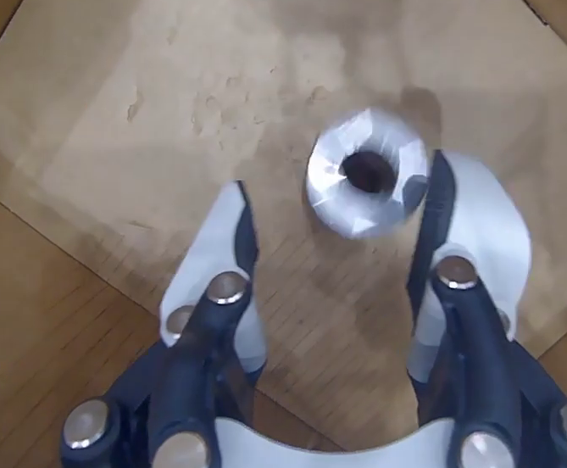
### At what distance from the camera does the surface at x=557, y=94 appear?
The depth is 6 inches.

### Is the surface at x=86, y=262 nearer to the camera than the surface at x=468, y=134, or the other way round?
It looks like the surface at x=468, y=134 is nearer.

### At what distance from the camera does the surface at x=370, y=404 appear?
Close to 9 inches.

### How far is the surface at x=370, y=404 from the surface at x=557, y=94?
Straight line: 7 inches.

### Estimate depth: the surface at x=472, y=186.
Around 4 inches.

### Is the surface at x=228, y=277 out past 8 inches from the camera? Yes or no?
no

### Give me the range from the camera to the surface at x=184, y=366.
Approximately 3 inches.

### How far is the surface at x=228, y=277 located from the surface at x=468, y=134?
It comes to 5 inches.

